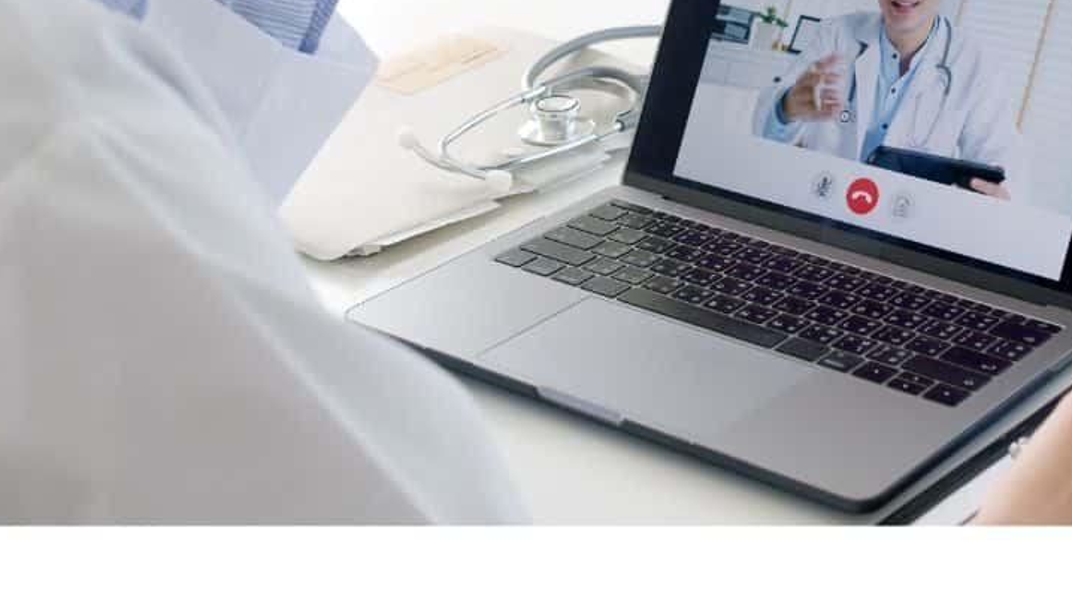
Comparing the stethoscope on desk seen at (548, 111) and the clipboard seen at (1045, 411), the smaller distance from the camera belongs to the clipboard.
